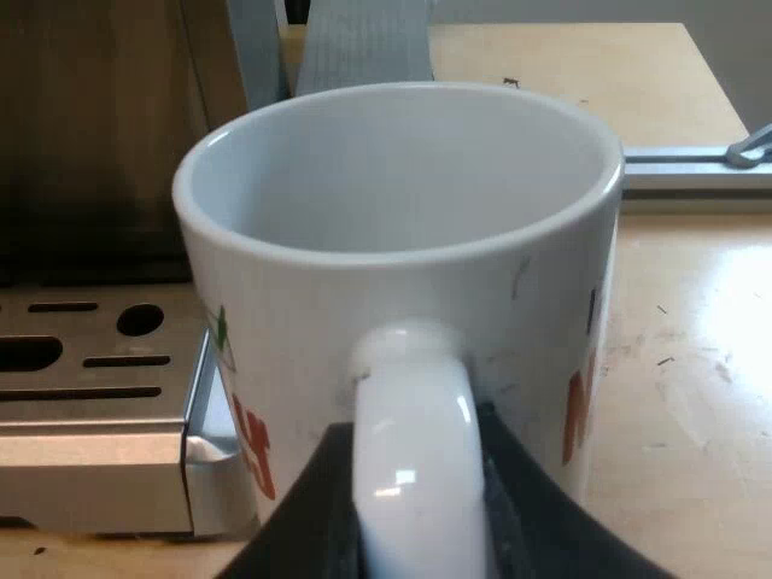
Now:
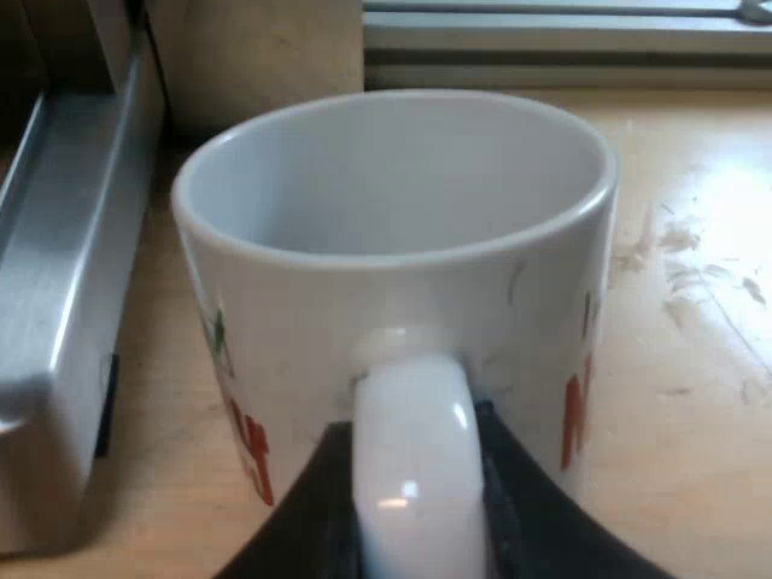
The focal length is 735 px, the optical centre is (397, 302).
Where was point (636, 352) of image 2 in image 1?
[630, 417]
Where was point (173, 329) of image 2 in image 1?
hidden
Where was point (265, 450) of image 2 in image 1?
moved
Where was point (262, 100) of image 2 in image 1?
hidden
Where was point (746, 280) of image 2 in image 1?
[718, 365]
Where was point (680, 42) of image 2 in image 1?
[677, 181]
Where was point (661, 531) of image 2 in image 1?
[637, 540]
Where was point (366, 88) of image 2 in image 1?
hidden
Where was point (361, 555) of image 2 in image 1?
on the gripper
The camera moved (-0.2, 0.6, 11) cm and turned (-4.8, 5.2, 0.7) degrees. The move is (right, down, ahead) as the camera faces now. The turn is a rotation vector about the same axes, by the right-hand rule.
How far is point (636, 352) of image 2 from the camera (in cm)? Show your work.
Same point in image 1: (630, 417)
Lens distortion: small
With the camera's turn undone = (630, 417) rotated by (4.8, -5.2, -0.7) degrees = (558, 350)
Shift in x = 558 - 636 = -78 px
Pixels from centre = 558 - 397 = 161 px
Depth = (focal length * move right - pixels from centre * move ahead) / shift = (735 * (-0.2) - 161 * 11) / (-78) = (-147 - 1771) / (-78) = -1918 / (-78) = 24.6 cm
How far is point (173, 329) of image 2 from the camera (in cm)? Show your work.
Same point in image 1: hidden, so can't triangulate
Estimated depth: about 24.5 cm
